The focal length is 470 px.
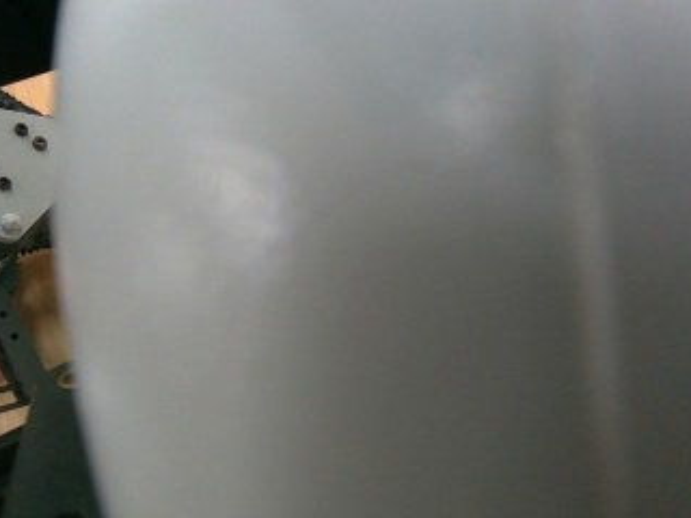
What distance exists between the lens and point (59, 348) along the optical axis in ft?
0.797

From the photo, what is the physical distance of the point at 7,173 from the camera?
0.481ft

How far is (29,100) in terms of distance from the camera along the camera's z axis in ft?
1.216

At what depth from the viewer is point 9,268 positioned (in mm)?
187

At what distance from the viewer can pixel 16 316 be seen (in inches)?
7.08

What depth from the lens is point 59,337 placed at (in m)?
0.246

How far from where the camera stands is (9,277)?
0.186m

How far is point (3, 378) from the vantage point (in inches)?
7.02
